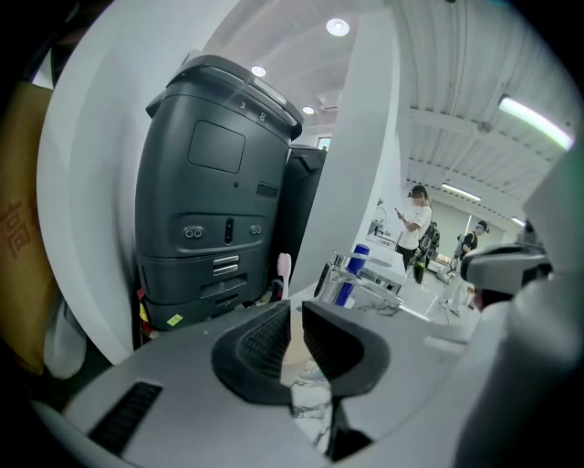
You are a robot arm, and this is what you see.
the surface at (263, 109) depth from viewpoint (cm): 36.8
the surface at (353, 248) depth value (cm): 53.0
the surface at (344, 229) z distance from camera (cm): 54.0
